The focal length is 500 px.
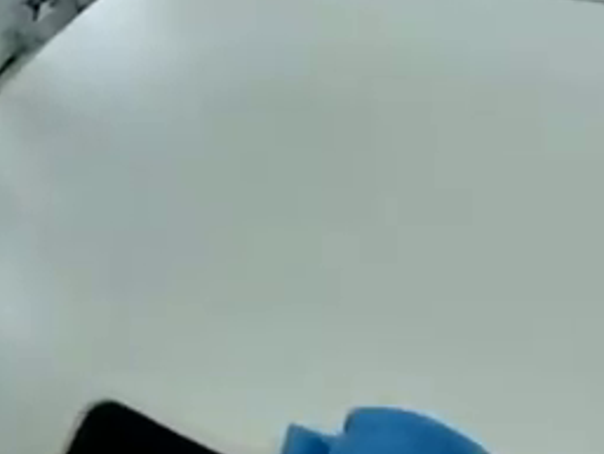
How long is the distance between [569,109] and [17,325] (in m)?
0.298

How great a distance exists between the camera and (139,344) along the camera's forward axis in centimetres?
19.4

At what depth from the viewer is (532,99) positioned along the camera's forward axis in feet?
0.692

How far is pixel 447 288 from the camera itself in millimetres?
163

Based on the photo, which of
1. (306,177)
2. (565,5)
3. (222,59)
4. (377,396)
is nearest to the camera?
(377,396)

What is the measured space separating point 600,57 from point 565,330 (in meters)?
0.168

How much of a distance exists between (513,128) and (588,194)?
0.159 feet

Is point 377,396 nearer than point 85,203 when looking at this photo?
Yes

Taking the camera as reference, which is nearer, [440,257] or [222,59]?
[440,257]

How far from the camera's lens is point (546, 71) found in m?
0.223

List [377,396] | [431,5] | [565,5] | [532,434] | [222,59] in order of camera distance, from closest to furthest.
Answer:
[532,434] → [377,396] → [565,5] → [431,5] → [222,59]

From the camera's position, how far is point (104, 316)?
0.697 feet

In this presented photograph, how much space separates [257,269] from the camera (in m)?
0.196

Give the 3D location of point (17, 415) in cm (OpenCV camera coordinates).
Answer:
(-14.0, 8.0, 19.8)

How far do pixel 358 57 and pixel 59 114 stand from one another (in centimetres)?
27.1

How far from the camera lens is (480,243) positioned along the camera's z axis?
170 millimetres

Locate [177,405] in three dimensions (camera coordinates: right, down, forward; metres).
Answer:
(-0.047, 0.063, 0.169)

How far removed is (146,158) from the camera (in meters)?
0.282

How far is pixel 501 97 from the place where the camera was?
217 mm

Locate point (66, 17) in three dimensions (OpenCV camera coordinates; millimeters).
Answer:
(-2183, -2079, 4004)

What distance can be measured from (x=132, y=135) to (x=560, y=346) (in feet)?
0.905

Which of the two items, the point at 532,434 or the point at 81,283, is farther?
the point at 81,283

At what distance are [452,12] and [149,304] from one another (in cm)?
24.3
